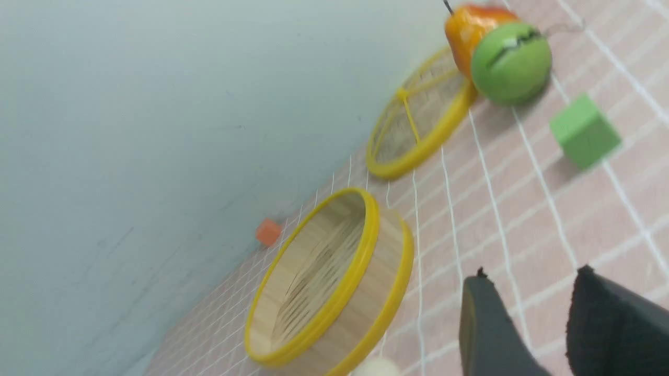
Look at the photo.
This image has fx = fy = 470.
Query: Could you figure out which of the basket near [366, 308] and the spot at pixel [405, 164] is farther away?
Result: the spot at pixel [405, 164]
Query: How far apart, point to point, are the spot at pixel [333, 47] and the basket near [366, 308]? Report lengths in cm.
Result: 44cm
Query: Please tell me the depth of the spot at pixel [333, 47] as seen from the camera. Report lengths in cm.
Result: 72cm
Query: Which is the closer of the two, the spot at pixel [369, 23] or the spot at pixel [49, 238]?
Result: the spot at pixel [369, 23]
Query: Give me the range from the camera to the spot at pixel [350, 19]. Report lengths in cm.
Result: 70cm
